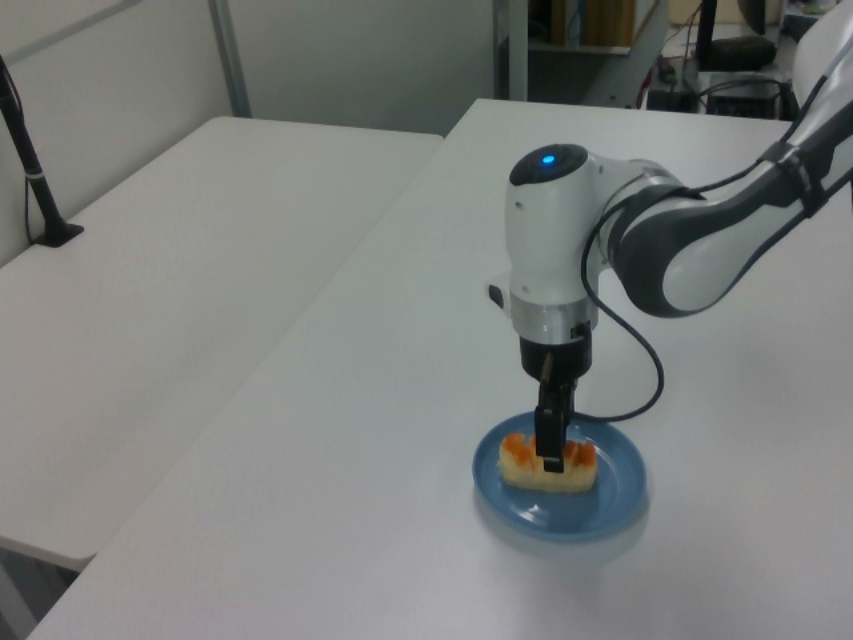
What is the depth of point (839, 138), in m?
0.66
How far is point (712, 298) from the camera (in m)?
0.68
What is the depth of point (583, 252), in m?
0.74
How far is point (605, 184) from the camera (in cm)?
73.2
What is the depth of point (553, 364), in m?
0.81
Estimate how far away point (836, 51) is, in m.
0.68
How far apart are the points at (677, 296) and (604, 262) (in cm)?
11.7
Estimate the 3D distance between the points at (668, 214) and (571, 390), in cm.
24.4
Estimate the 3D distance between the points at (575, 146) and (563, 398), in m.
0.26
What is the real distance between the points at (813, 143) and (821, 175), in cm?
2.7
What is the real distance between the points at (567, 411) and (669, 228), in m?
0.26
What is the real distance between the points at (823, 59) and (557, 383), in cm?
37.5
